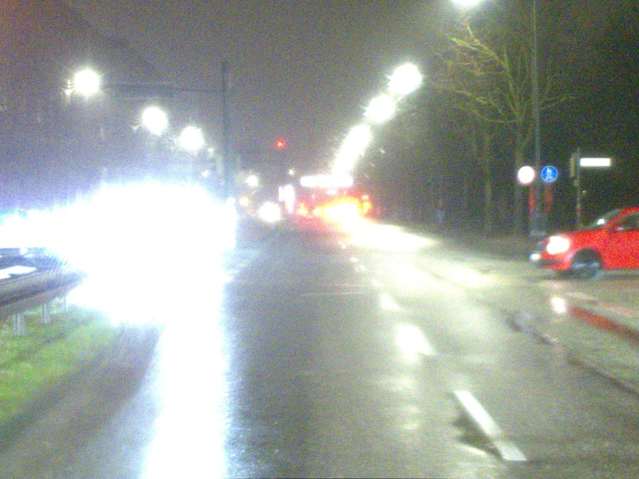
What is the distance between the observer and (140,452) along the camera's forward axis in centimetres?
882

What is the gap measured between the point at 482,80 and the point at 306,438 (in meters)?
48.0

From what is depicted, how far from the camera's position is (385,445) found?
9.20 metres

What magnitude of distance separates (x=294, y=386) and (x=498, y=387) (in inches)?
70.6

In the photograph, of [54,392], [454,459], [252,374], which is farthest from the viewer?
[252,374]

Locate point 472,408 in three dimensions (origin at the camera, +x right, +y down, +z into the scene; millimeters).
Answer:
(1213, 1339, 10865)

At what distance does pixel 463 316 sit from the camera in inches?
742

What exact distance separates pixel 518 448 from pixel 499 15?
50.5 meters

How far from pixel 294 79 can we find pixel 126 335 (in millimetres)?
27952

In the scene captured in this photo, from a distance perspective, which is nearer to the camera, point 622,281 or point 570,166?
point 622,281

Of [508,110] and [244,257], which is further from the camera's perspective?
[508,110]

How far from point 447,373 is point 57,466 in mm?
5317

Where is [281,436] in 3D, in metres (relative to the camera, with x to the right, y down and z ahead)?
(-0.26, 1.35, 9.44)

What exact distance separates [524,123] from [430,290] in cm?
3013

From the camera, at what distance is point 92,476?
802 centimetres

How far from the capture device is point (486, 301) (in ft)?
72.3

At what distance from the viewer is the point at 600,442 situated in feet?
30.7

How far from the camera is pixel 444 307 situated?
68.0 ft

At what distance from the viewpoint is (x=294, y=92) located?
42127 millimetres

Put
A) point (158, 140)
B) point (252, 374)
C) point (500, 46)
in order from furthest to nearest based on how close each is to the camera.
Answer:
1. point (500, 46)
2. point (158, 140)
3. point (252, 374)

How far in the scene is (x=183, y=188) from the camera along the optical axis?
42170mm

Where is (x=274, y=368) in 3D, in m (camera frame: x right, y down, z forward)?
(-0.44, 1.26, 13.43)
